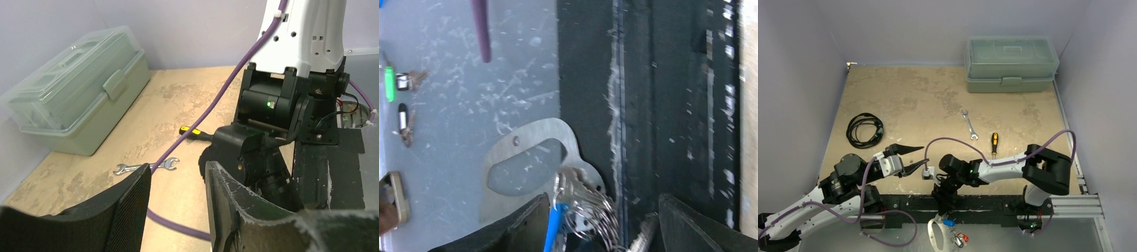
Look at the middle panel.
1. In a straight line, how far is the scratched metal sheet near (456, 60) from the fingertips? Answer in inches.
About 8.7 inches
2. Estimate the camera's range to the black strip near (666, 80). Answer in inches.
About 5.8 inches
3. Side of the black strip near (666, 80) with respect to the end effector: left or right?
Right
